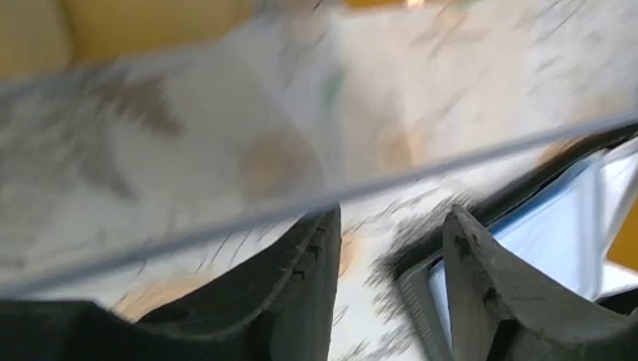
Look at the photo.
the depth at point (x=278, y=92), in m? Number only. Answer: 0.130
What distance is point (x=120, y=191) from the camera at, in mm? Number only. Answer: 131
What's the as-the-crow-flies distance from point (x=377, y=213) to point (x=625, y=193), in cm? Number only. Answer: 10.9
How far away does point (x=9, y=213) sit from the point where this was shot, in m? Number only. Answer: 0.124
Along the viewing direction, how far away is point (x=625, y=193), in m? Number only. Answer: 0.202
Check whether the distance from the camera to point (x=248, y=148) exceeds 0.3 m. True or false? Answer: false
